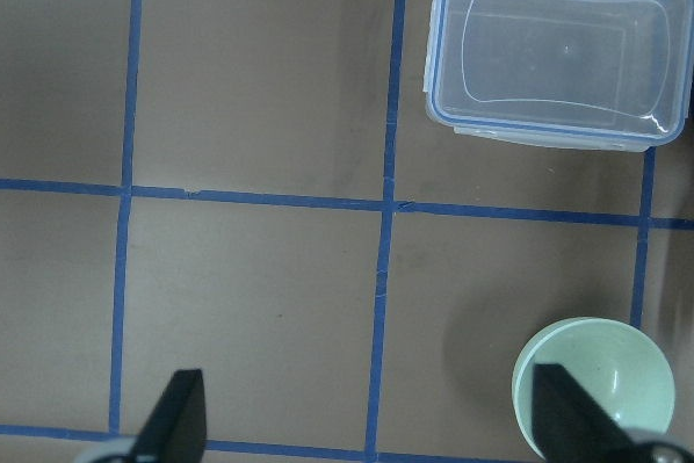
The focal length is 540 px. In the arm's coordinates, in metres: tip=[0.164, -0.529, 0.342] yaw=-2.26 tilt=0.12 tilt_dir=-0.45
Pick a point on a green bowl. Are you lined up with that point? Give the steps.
Green bowl: at (613, 359)
Spot straight below the gripper: (350, 254)
Gap right in the image ≈ 0.240 m
Gap up in the image ≈ -0.098 m
Image right, in the arm's axes = (cos(yaw), sin(yaw)) = (cos(-2.26), sin(-2.26)) = (-0.636, -0.772)
Image up, in the arm's axes = (-sin(yaw), cos(yaw)) = (0.772, -0.636)
Move = gap right × image right + gap up × image up = 0.240 × (-0.636, -0.772) + (-0.098) × (0.772, -0.636) = (-0.228, -0.123) m
Target = tip + move = (0.164, -0.529) + (-0.228, -0.123) = (-0.064, -0.652) m
Distance to move = √((-0.228)² + (-0.123)²) = 0.259 m
Lined up (within 0.02 m)? 0.259 ≥ 0.02, so no
